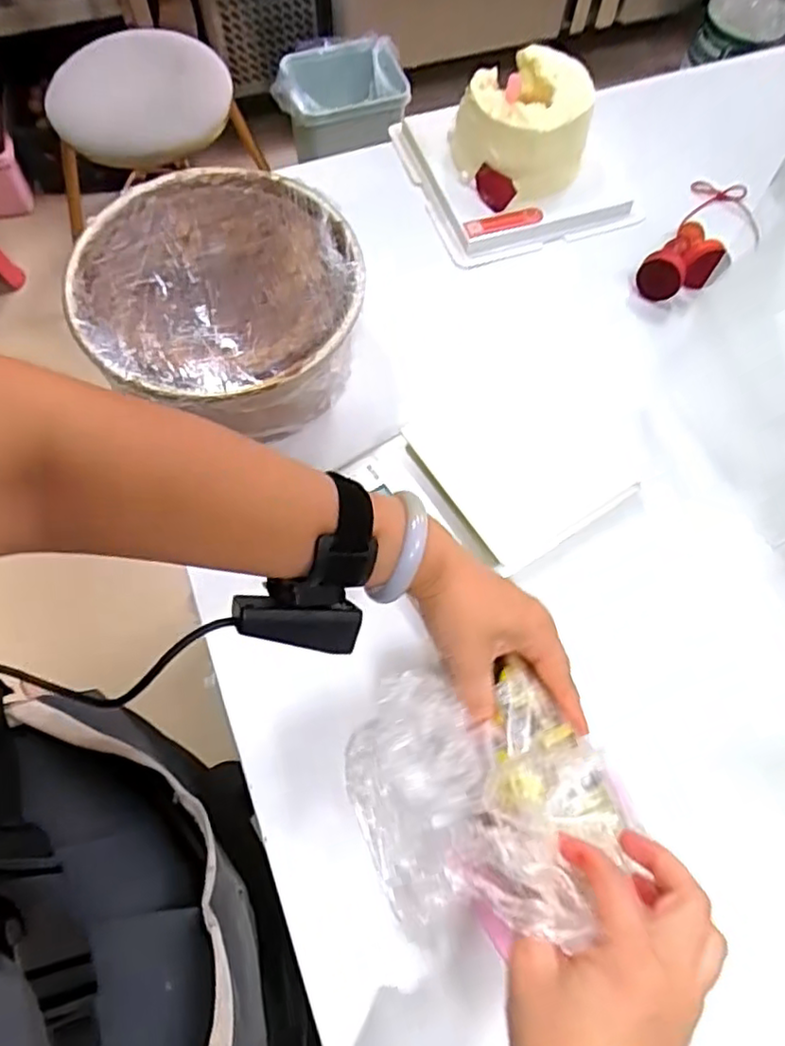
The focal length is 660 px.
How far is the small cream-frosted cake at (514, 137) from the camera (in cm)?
63.3
